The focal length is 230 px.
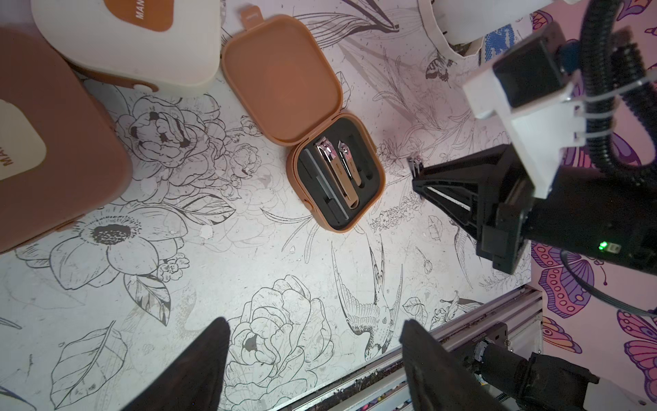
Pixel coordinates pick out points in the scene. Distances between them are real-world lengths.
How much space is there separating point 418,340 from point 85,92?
0.230m

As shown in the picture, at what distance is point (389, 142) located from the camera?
12.51 inches

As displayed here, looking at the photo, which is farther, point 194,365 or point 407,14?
point 407,14

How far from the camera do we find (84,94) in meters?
0.150

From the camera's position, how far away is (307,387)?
0.857 feet

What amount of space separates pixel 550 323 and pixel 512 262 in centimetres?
60.7

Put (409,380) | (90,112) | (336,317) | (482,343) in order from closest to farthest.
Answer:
(409,380) < (90,112) < (336,317) < (482,343)

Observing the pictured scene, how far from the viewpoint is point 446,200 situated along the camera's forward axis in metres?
0.236

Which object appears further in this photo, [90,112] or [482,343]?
[482,343]

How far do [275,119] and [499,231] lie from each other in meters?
0.215

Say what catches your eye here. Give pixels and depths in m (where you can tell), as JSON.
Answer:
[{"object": "closed brown case", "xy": [43, 142]}, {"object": "metal rail", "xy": [462, 320], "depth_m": 0.410}]

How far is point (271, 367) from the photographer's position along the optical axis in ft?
0.790

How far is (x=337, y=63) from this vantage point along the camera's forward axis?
0.275m

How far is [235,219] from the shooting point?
8.77 inches

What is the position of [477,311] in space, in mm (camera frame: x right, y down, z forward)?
(302, 194, 434)

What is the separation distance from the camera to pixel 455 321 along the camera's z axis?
400 millimetres

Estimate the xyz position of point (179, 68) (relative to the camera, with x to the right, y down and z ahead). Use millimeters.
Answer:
(-106, -97, 178)

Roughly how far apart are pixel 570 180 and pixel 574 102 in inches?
1.98
